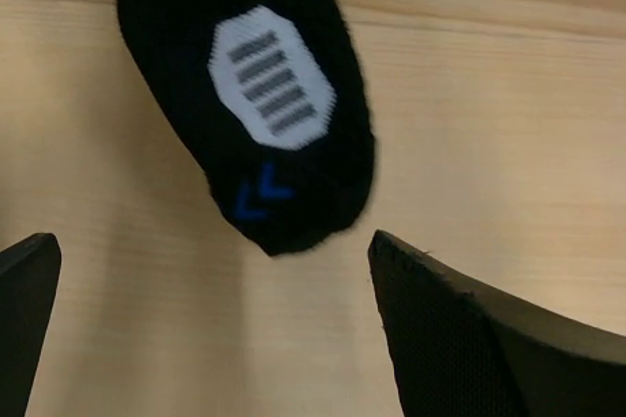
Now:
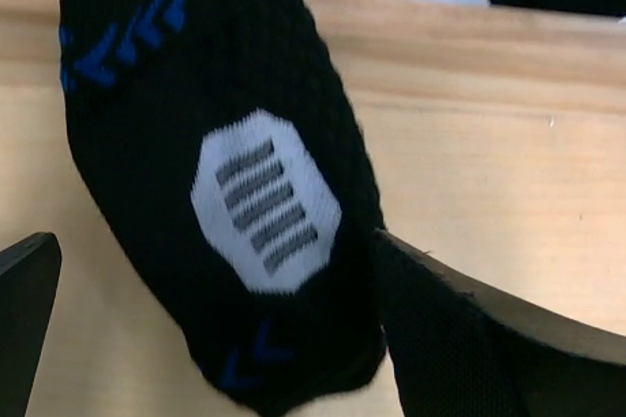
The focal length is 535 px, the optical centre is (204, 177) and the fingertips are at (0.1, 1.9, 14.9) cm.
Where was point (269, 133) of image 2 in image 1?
[271, 26]
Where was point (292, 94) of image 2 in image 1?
out of view
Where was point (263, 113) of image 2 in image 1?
[265, 10]
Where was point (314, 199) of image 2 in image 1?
[311, 83]
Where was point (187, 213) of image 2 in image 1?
[205, 79]
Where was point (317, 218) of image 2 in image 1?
[314, 98]
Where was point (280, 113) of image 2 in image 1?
[279, 11]
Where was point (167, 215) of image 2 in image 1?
[190, 78]
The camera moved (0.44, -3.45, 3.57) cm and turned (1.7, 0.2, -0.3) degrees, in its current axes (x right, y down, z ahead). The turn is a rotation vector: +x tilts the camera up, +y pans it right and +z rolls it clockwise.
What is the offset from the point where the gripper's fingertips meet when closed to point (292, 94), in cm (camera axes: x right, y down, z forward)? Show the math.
Match in image 1: out of view, so can't triangulate
Depth ~ 13.5 cm
Right of the camera = (x - centre x) * depth / focal length = (292 - 204) * 13.5 / 535 = 2.2 cm
Down from the camera = (y - centre y) * depth / focal length = (94 - 177) * 13.5 / 535 = -2.1 cm
Offset = (right, down, depth) - fingertips = (2.2, -2.1, 13.5) - (0.1, 1.9, 14.9) = (2.1, -4.0, -1.4) cm
Between the fingers? no
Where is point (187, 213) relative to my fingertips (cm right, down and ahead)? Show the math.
Match in image 1: (205, 79)
Lens distortion: small
Without the rotation = (205, 79) rotated by (-1.7, -0.2, 0.3) degrees = (204, 95)
Parallax in y = 95 - 213 = -118 px
Pixels from centre = 95 - 177 = -82 px
Depth = (focal length * move down - pixels from centre * move ahead) / parallax = (535 * (-3.45) - (-82) * 3.57) / (-118) = (-1845.75 - (-292.74)) / (-118) = -1553.01 / (-118) = 13.2 cm
Right of the camera = (x - centre x) * depth / focal length = (187 - 204) * 13.2 / 535 = -0.4 cm
Down from the camera = (y - centre y) * depth / focal length = (213 - 177) * 13.2 / 535 = 0.9 cm
Offset = (right, down, depth) - fingertips = (-0.4, 0.9, 13.2) - (0.1, 1.9, 14.9) = (-0.5, -1.0, -1.7) cm
Between the fingers? no
